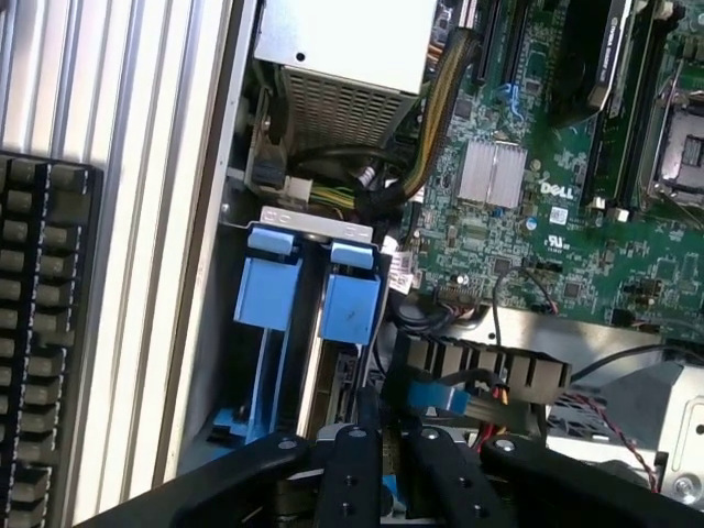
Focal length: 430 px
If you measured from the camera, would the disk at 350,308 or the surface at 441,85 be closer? the disk at 350,308
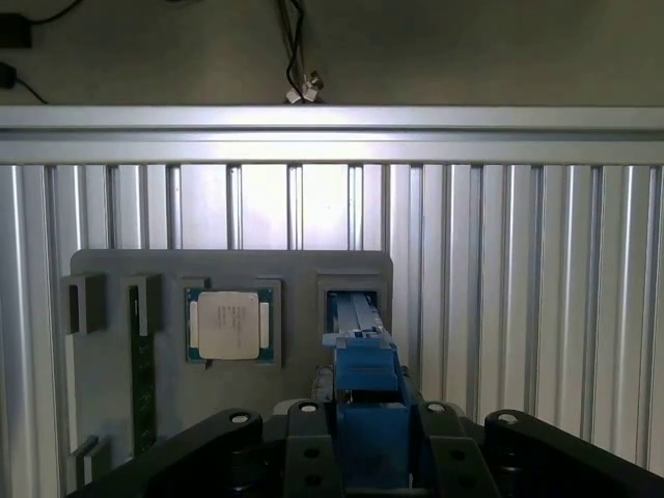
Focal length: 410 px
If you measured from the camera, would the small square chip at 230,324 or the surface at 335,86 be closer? the small square chip at 230,324
